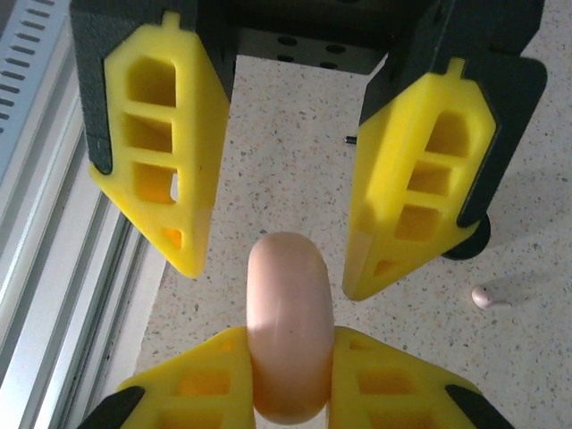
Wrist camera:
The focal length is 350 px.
Prompt: I'm trying to figure out if the point at (134, 293) or the point at (446, 28) is closer to the camera. Which?
Response: The point at (446, 28) is closer.

Prompt: Which one is more in the foreground, the point at (51, 307) or the spot at (288, 295)?
Response: The spot at (288, 295), it seems.

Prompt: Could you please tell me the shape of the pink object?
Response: It is an elongated, rounded shape, like a capsule.

Prompt: How far is the point at (198, 323) away from the spot at (288, 295)?
Response: Roughly 19.7 centimeters in a straight line.

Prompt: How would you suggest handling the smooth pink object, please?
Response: Grip it gently by its sides.

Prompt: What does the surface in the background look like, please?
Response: It is a pale, speckled surface with small dark flecks.

Prompt: Tell me the distance from the viewpoint to the point at (198, 323).
Response: That's 25.2 centimeters.

